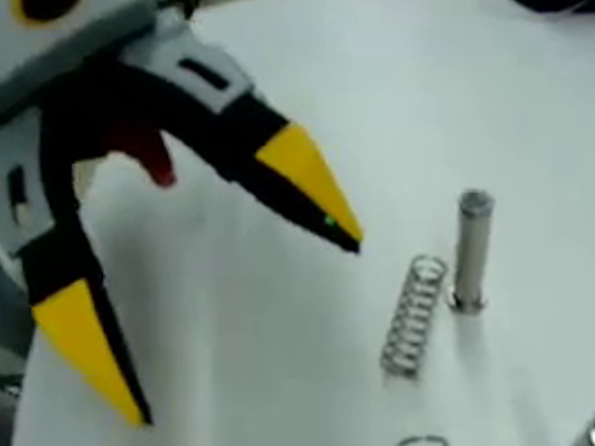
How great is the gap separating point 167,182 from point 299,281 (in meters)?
0.081

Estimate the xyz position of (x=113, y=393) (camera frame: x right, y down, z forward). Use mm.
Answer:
(-56, 44, 125)

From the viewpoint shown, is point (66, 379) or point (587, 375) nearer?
point (587, 375)

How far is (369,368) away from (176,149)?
0.227 m

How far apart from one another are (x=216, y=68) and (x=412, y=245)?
12.1 cm

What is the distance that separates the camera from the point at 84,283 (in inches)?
5.52

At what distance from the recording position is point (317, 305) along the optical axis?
0.206m

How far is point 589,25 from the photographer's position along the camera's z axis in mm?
410

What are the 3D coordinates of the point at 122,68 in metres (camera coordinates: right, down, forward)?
(-0.072, -0.064, 0.174)

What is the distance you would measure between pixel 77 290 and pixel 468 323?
0.149m

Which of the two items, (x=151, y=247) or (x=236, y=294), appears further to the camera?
(x=151, y=247)

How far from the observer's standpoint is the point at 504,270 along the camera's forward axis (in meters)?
0.198

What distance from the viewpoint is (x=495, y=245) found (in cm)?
20.9

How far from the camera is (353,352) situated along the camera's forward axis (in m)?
0.184

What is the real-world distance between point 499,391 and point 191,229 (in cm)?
18.3

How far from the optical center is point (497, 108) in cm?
29.6

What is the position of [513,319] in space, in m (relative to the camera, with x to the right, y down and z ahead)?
(0.089, 0.038, 0.178)

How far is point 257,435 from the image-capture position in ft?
0.552

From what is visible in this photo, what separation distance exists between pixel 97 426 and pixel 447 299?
0.554ft

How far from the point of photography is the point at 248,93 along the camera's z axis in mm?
175

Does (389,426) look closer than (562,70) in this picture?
Yes

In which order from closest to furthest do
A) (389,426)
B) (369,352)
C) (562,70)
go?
(389,426)
(369,352)
(562,70)

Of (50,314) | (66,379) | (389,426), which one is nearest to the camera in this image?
(50,314)
